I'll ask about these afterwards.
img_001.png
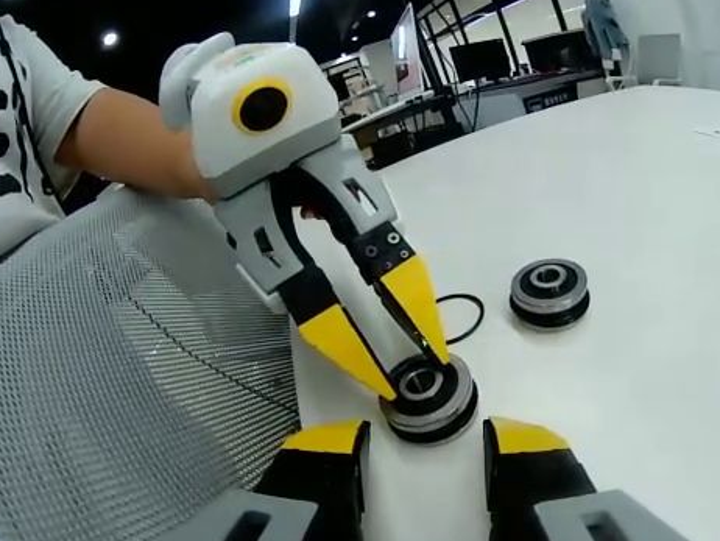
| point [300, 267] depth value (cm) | 14.6 |
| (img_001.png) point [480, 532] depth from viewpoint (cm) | 8.2 |
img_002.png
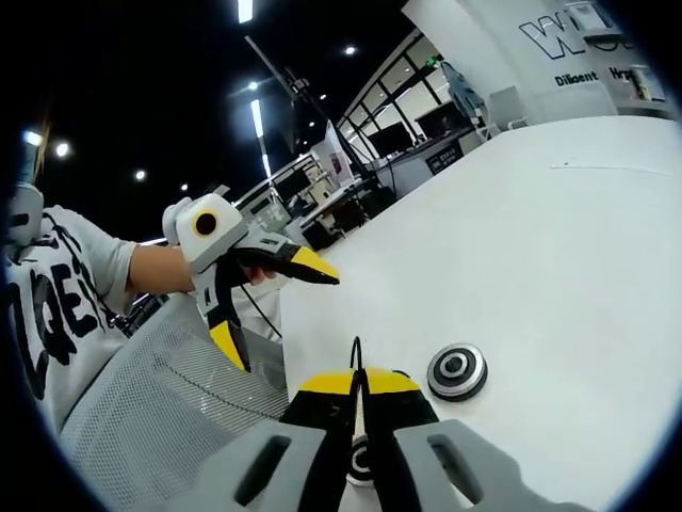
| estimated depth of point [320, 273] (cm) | 18.9 |
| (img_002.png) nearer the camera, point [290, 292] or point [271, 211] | point [290, 292] |
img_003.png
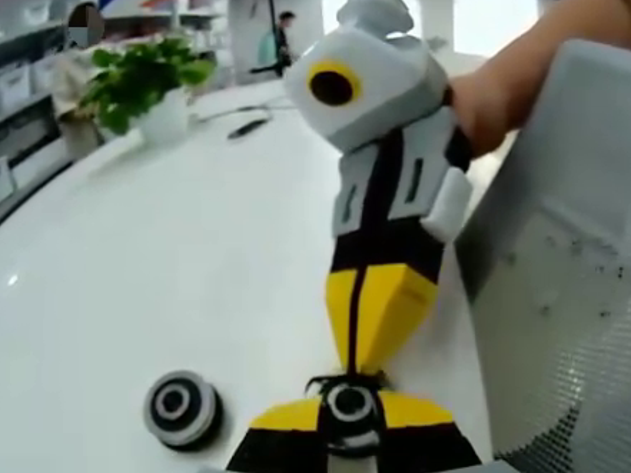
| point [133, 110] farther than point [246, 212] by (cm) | 28.6 |
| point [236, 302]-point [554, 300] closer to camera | point [554, 300] |
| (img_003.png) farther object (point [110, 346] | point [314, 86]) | point [110, 346] |
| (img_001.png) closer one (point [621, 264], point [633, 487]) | point [633, 487] |
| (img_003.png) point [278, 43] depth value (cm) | 173.9 |
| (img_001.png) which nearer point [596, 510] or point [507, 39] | point [596, 510] |
